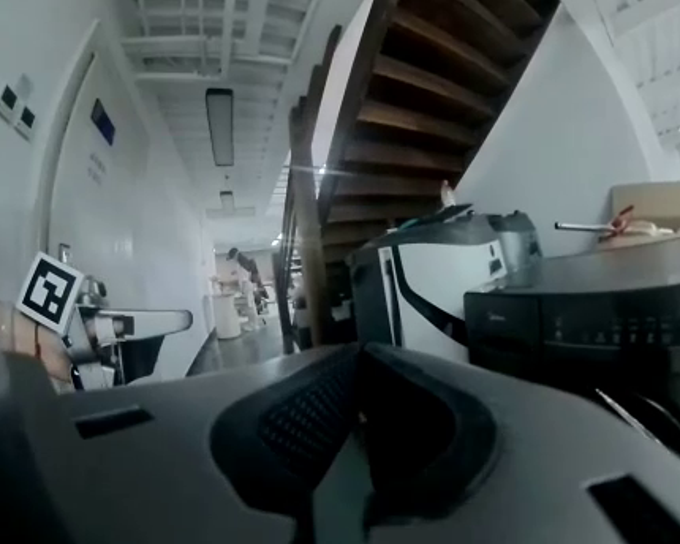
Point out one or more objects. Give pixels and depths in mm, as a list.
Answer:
- wooden staircase (457, 43): 935 mm

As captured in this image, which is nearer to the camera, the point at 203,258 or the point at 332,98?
the point at 332,98

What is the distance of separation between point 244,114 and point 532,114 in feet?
8.608

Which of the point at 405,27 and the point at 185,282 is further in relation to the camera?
the point at 185,282

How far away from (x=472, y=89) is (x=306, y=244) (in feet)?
5.775

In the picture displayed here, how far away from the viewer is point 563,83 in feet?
2.970

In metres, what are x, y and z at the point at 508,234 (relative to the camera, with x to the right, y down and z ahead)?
(0.970, -0.186, 1.164)

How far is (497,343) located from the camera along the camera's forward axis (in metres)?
0.472

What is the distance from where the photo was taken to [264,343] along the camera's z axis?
141.33 inches

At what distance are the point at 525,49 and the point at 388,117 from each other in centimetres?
130.1

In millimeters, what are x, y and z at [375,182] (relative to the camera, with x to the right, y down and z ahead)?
(270, -685, 1723)

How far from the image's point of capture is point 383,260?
992mm

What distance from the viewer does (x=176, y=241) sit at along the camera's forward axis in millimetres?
2593

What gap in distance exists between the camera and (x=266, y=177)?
3.423 m

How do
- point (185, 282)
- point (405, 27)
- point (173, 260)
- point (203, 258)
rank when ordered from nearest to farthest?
point (405, 27) → point (173, 260) → point (185, 282) → point (203, 258)

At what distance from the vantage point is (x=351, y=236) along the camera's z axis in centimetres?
205.3

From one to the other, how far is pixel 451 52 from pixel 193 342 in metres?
3.867

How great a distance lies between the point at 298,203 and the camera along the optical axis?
5.780 ft
